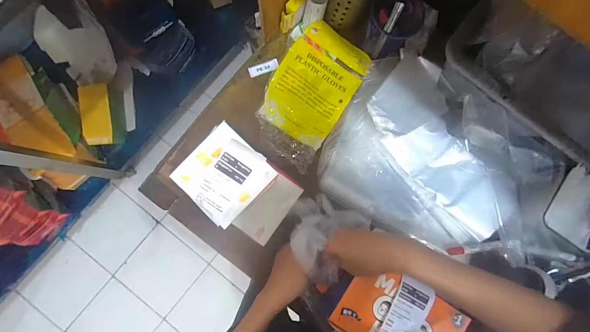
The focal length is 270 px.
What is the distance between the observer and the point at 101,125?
1.041m

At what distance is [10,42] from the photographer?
1.070m

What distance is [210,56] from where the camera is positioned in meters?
1.405

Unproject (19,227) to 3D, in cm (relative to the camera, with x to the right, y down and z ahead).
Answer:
(-98.8, 22.2, 96.8)

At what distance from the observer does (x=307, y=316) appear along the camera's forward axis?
1.355 ft

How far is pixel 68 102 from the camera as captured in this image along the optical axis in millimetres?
1084

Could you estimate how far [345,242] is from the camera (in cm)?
35.1

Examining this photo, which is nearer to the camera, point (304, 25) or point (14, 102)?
point (304, 25)

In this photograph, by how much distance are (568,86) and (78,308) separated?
1.828 meters

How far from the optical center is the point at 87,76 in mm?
1138

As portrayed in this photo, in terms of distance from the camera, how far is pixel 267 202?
1.404 feet

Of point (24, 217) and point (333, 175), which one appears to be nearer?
point (333, 175)

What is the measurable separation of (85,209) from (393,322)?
49.91 inches

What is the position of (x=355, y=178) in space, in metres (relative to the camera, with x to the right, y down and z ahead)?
(0.111, 0.023, 0.495)

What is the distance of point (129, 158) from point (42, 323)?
0.841 metres

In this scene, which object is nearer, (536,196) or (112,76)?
(536,196)

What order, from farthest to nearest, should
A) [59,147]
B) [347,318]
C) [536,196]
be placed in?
[59,147]
[536,196]
[347,318]

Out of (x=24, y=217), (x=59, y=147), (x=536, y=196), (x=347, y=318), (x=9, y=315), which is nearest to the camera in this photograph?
(x=347, y=318)

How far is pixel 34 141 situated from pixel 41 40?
0.400 m

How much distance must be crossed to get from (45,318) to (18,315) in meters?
0.105

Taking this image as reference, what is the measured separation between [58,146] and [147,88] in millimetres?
402

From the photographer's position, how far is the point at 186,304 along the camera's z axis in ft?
4.064

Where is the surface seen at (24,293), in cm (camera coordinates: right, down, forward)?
(-117.2, 55.3, 116.8)
